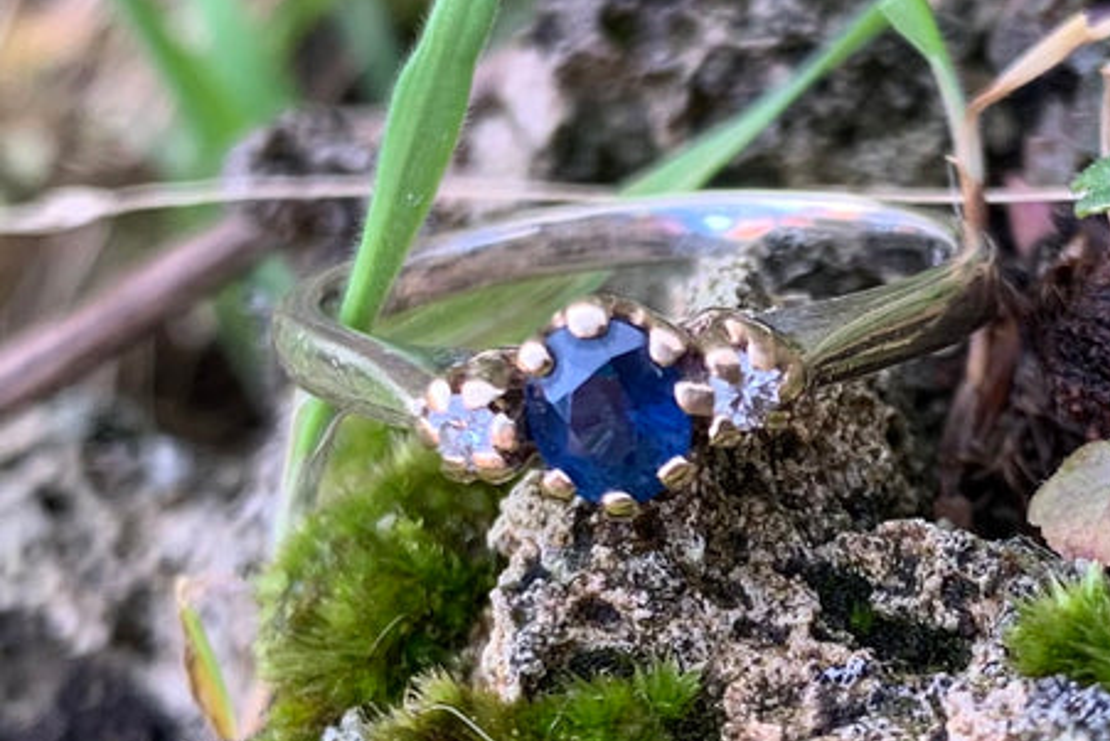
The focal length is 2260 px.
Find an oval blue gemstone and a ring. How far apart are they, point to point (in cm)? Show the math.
Oval blue gemstone: pixel (606, 412), depth ≈ 5.7 cm
Ring: pixel (628, 353), depth ≈ 5.8 cm
Gap across the image ≈ 0.2 cm
Depth gap = 5.8 - 5.7 = 0.1 cm
Distance = √(gap across the image² + depth gap²) = √(0.2² + 0.1²) = 0.2 cm
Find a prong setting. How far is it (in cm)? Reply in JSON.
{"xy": [473, 419], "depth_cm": 5.8}
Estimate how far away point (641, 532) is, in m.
0.058
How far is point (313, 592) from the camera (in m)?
0.062
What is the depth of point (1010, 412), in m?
0.065
